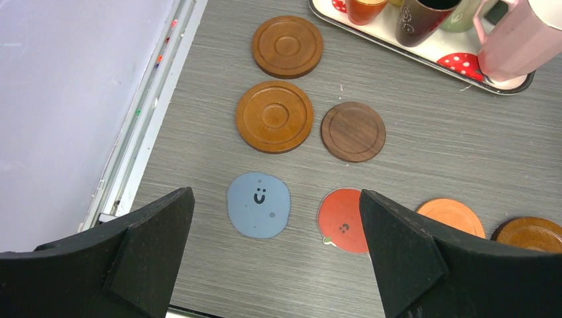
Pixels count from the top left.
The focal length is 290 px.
### Planning a pinch grasp: is the ringed brown coaster at column 287, row 42 narrower than the 24 cm finger gap?
yes

### How far does the camera sit from the orange coaster at column 447, row 211 in centimetres? Answer in a sentence.
The picture puts the orange coaster at column 447, row 211 at a depth of 36.3 cm.

### The tray — depth in centimetres? Answer in a sentence.
The camera sees the tray at a depth of 43.7 cm.

